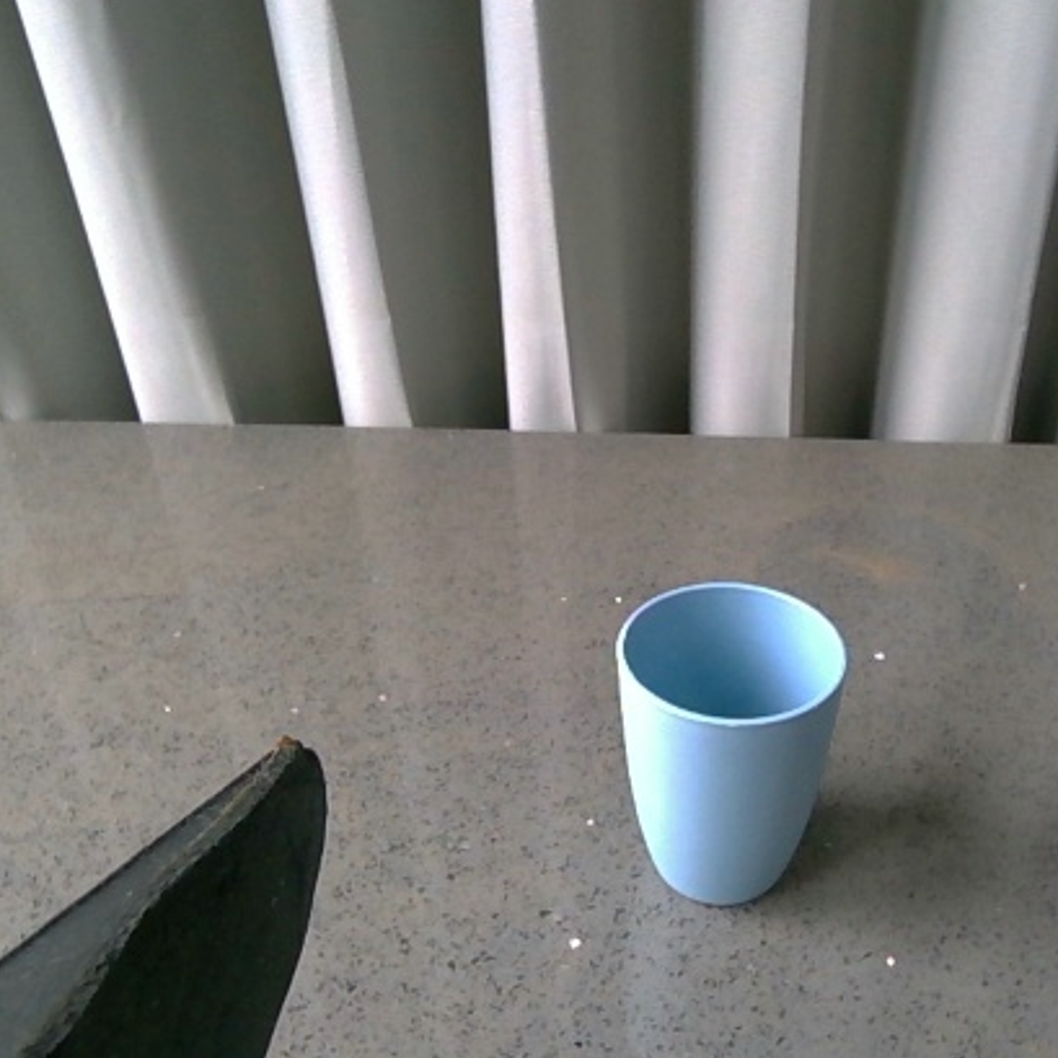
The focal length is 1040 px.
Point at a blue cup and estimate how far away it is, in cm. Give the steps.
Location: (730, 668)
Opposite edges: (730, 583), (730, 904)
Apparent size = 904 - 583 = 321 px
True size ≈ 11.7 cm
Depth = focal length * true size / apparent size = 1040 * 11.7 / 321 = 37.9 cm
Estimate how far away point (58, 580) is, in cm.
58.6
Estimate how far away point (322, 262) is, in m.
0.680
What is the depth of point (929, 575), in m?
0.583
